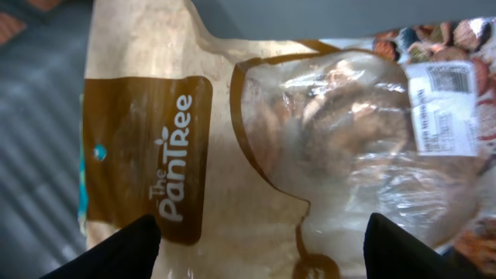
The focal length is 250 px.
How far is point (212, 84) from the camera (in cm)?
10.8
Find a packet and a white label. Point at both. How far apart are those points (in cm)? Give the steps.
Packet: pixel (253, 134), depth ≈ 11.3 cm
White label: pixel (442, 80), depth ≈ 12.4 cm
Gap across the image ≈ 9.8 cm
Depth gap = 12.4 - 11.3 = 1.1 cm
Distance = sqrt(gap across the image^2 + depth gap^2) = sqrt(9.8^2 + 1.1^2) = 9.9 cm
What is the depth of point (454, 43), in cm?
13.3
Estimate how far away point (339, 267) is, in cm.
11.7
